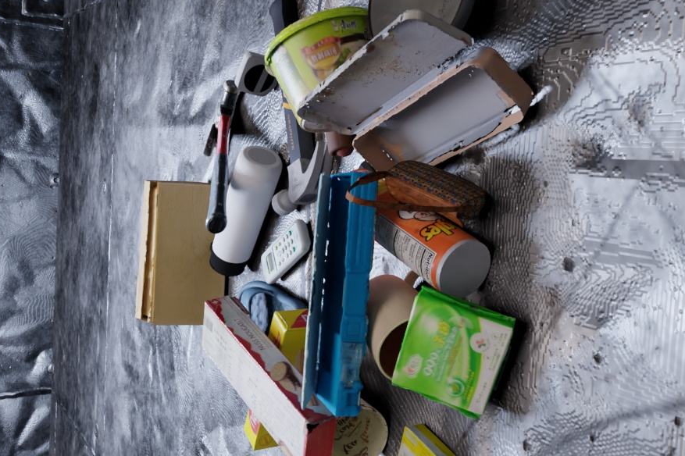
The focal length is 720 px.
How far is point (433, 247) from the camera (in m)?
0.74
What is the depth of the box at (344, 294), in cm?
74.5
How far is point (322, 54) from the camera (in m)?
0.78
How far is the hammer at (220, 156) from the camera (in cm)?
112.1
